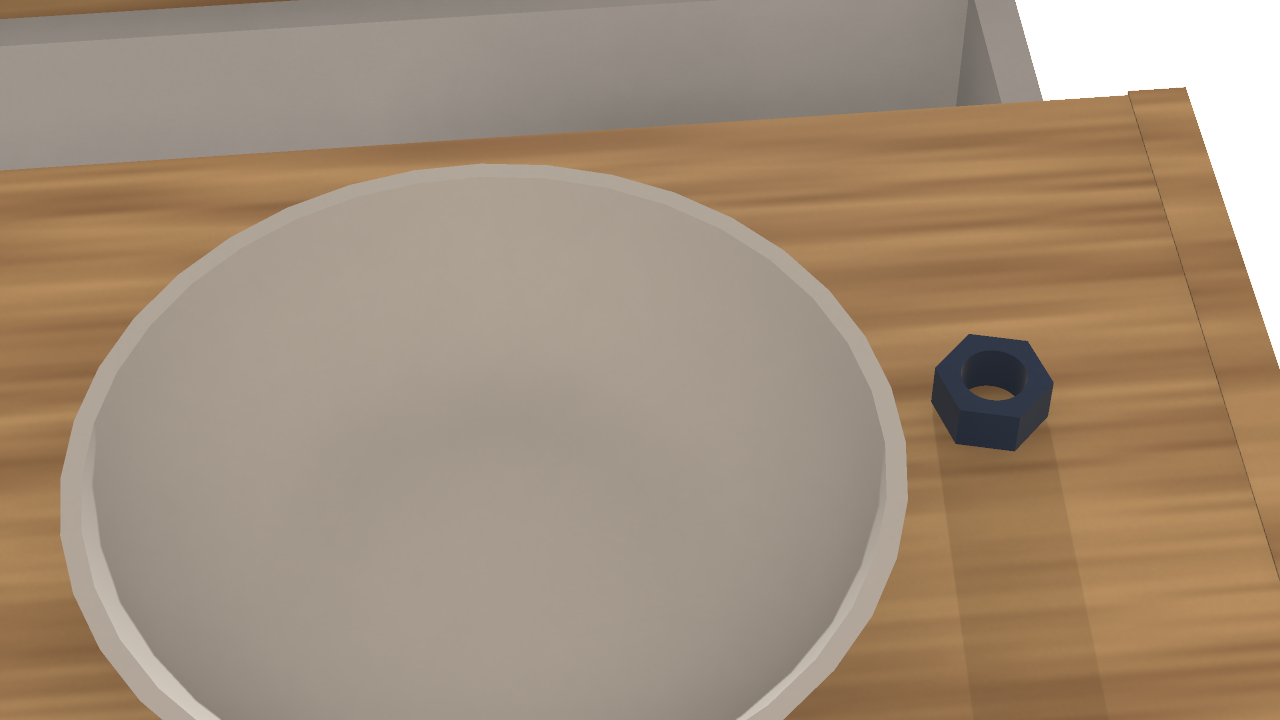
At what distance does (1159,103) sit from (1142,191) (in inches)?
0.87

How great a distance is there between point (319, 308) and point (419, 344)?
0.017 metres

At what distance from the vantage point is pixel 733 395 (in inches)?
16.10

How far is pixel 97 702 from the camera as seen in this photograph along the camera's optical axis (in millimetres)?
384

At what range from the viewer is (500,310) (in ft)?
1.383

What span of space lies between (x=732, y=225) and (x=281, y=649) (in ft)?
0.313

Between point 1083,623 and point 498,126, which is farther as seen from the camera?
point 498,126

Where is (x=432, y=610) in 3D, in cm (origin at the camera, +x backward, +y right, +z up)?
(-38.9, -3.1, -3.7)

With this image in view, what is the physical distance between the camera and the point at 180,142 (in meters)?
0.539

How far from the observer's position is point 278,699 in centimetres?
37.5

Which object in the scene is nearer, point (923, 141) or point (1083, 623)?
point (1083, 623)

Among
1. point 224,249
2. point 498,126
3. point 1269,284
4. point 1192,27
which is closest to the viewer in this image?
point 224,249

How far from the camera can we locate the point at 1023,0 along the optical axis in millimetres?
1150

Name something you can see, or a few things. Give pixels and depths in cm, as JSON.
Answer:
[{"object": "bowl", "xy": [485, 463], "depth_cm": 40.8}]

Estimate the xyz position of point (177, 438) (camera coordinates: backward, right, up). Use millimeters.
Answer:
(-398, -70, -12)

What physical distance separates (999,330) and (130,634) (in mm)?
151

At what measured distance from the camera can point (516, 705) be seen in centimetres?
37.8

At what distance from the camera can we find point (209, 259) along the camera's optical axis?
407mm
